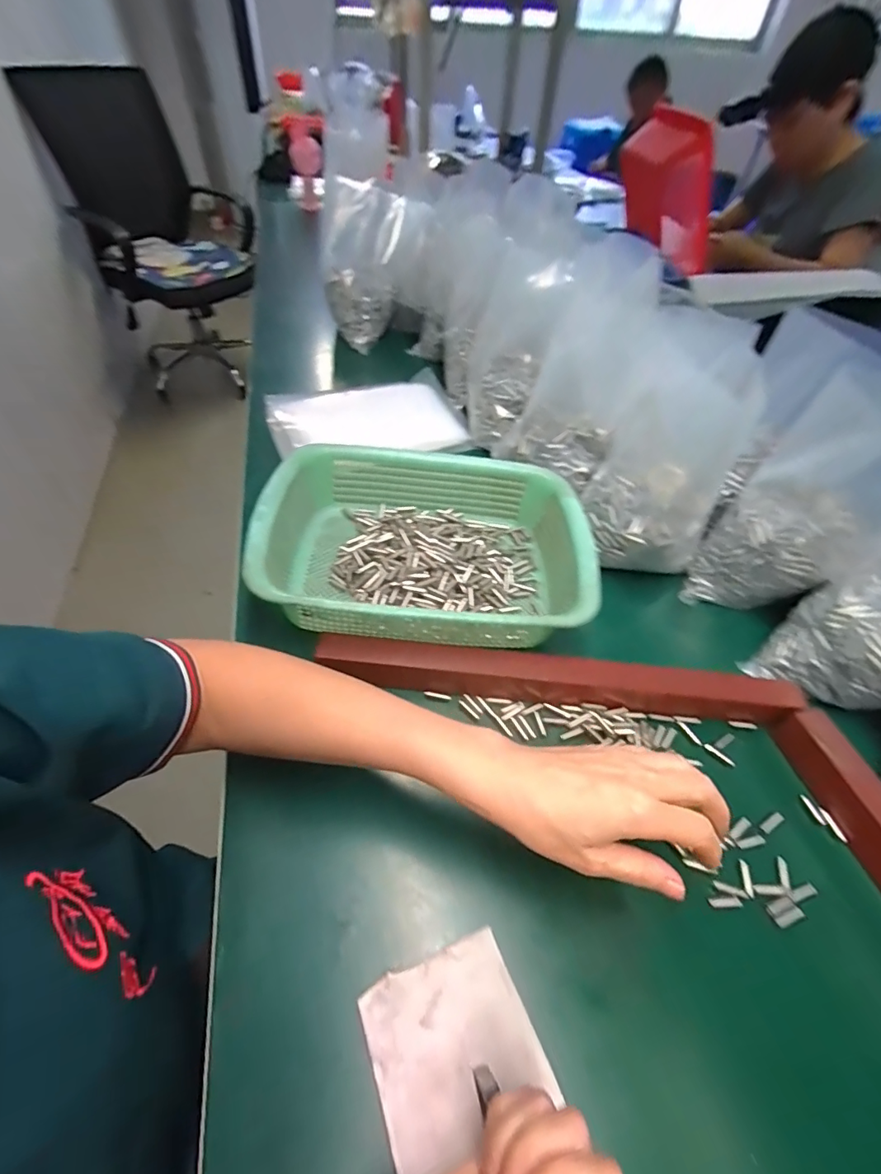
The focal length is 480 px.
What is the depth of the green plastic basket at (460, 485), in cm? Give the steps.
Edges: (245, 534), (599, 561)
Real size ≈ 34.2 cm
Size in pixels = √((599 - 245)² + (561 - 534)²) = 355 px
Distance = focal length × real size / size in pixels = 480 × 34.2 / 355 = 46.2 cm
